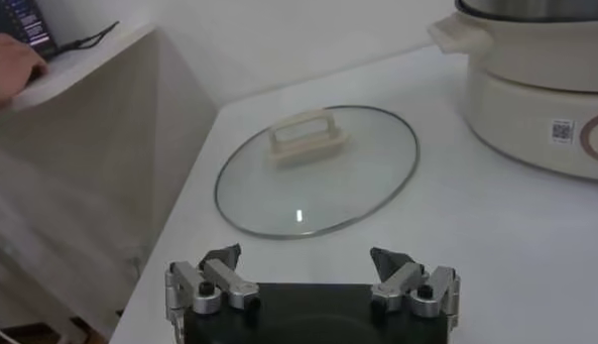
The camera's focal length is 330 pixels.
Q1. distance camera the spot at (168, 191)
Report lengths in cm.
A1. 89.9 centimeters

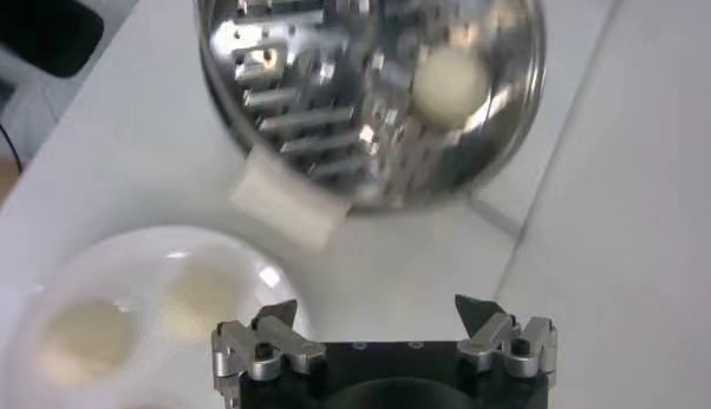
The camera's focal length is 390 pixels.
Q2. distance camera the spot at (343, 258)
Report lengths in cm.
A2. 50.4 centimeters

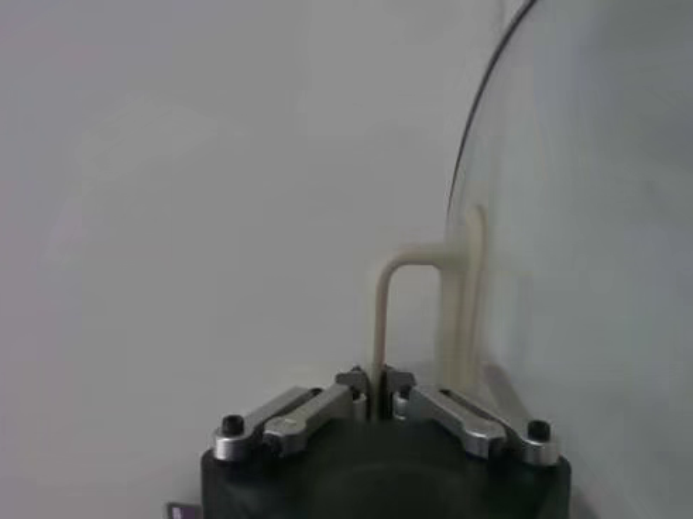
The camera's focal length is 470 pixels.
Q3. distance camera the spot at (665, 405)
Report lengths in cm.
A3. 28.9 centimeters

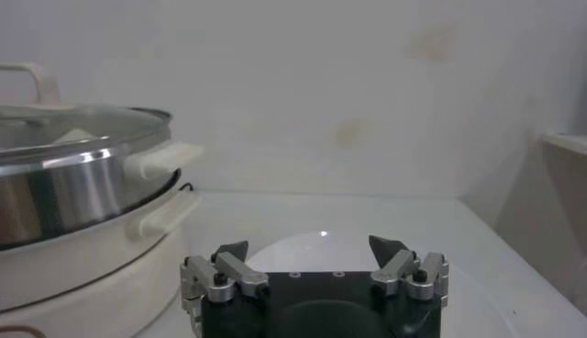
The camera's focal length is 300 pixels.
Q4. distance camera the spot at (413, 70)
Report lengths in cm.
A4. 59.4 centimeters

